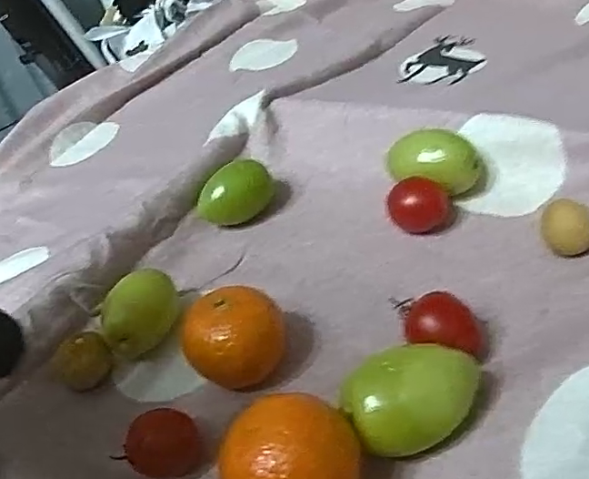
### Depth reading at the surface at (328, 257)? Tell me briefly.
284 millimeters, roughly.

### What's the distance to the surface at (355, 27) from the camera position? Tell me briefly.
Roughly 536 millimeters.

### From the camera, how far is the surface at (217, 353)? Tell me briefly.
213 millimeters.

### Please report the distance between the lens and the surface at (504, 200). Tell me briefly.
Approximately 285 millimeters.

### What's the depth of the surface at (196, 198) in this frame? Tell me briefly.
Depth: 336 millimeters.

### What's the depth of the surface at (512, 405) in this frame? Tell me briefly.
I'd estimate 183 millimeters.

